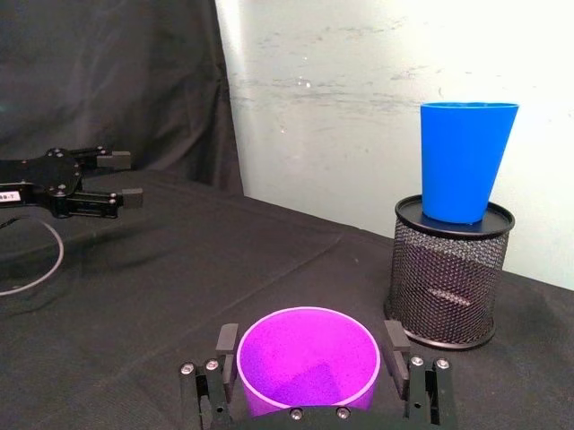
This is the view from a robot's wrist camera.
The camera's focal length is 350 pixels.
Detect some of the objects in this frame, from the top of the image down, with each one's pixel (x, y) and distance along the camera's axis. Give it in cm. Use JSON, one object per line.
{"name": "blue cup", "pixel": [464, 144], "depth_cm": 23.0}
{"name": "black mesh container", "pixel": [446, 276], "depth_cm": 24.8}

